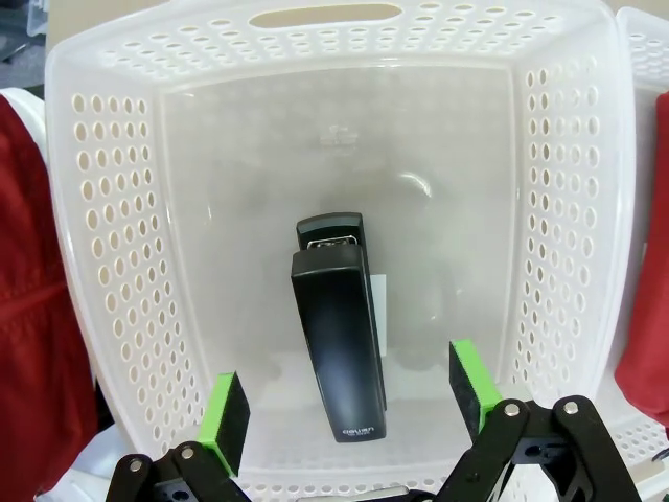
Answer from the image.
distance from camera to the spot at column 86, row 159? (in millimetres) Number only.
123
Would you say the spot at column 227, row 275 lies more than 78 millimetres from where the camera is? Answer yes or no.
yes
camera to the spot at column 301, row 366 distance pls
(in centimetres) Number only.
20.2
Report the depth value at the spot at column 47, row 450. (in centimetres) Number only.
21.2
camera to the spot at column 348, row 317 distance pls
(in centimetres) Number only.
13.6
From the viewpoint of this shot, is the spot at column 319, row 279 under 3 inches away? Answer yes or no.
no
